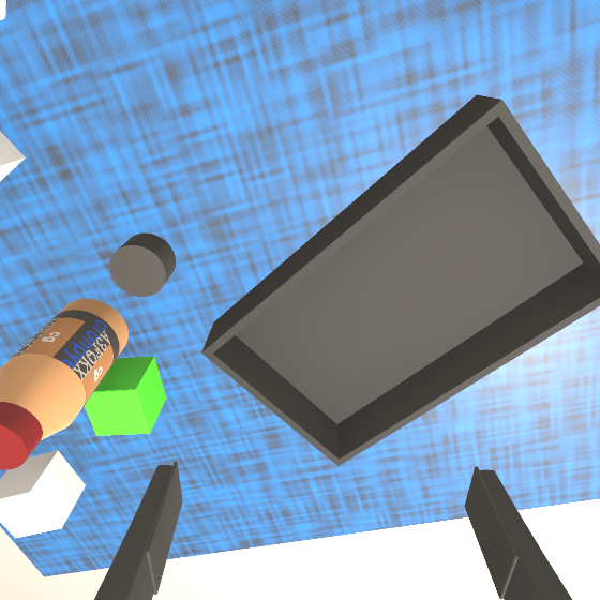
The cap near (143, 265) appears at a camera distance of 0.25 m.
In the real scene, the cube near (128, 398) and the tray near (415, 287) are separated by 0.19 m, point to point.
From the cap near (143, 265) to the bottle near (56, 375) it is 0.07 m.
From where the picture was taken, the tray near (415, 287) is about 0.27 m away.
